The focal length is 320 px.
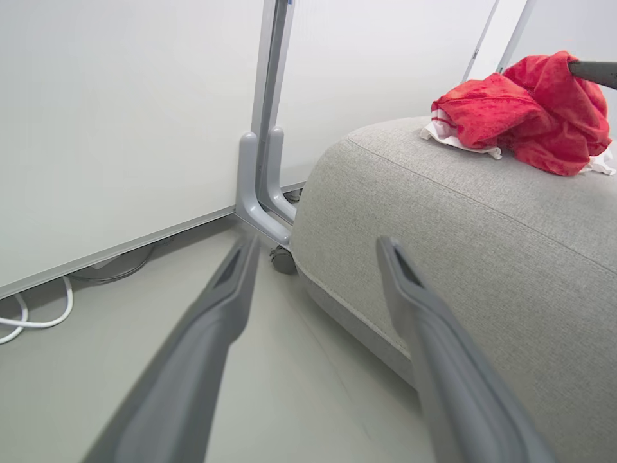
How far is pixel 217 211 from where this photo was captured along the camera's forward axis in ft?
2.214

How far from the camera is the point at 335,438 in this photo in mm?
428

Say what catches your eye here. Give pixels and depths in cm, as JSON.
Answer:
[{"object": "seat", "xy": [561, 269], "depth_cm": 26.8}, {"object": "clothing", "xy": [522, 110], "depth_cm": 32.0}]

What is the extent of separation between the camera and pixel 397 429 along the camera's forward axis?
44.8 cm

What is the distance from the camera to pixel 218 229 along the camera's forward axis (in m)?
0.763

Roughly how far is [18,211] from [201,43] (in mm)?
335

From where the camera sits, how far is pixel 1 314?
0.481m

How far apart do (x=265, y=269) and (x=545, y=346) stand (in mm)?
505

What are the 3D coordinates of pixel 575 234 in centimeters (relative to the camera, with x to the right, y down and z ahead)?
(25.2, 0.3, 27.5)

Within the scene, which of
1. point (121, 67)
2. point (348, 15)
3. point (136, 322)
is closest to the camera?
point (121, 67)

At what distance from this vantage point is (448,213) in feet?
1.073

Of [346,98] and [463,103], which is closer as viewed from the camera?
[463,103]

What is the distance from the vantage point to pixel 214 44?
0.477m

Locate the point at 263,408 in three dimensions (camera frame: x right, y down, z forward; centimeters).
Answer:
(-6.2, 24.9, 44.7)

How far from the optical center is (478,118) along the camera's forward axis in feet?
1.130

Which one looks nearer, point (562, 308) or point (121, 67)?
point (562, 308)

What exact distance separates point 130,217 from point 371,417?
492mm

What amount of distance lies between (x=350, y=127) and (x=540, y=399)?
762 mm
